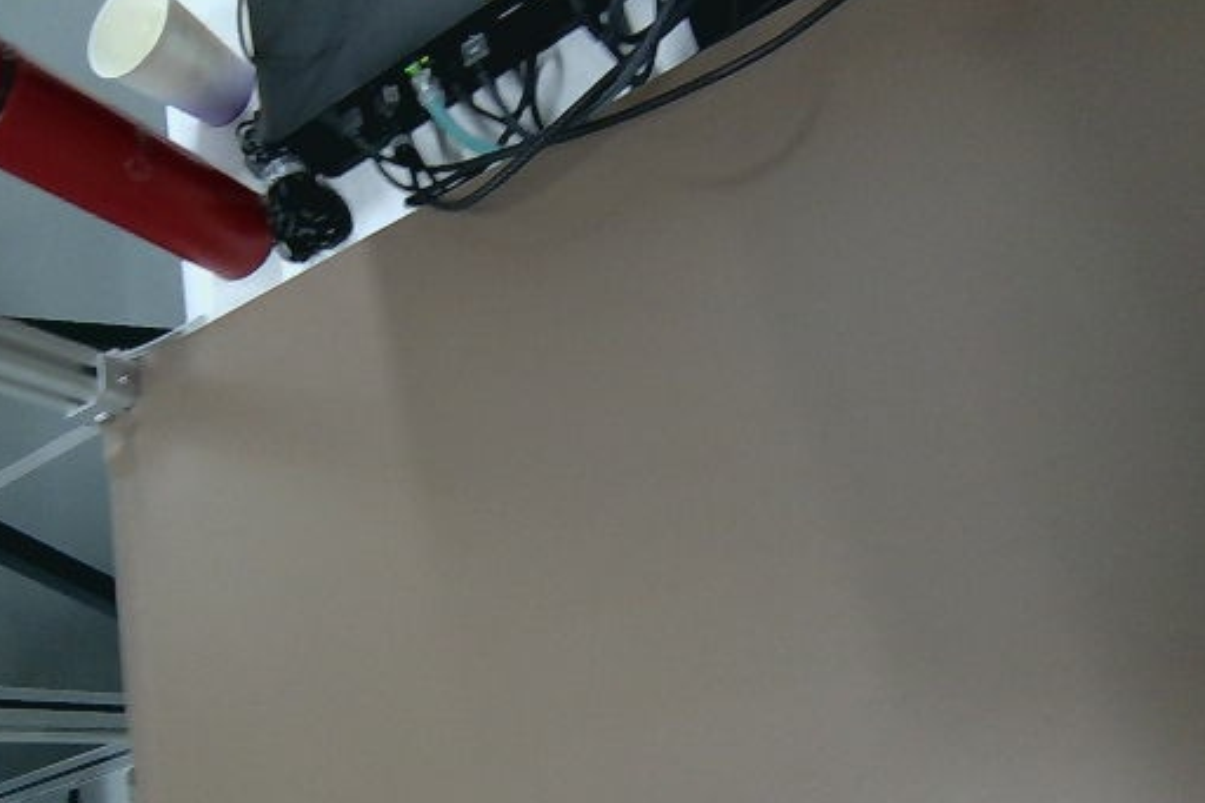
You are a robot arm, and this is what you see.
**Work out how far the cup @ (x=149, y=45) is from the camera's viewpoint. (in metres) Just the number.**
0.693

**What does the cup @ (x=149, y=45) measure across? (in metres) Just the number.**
0.062

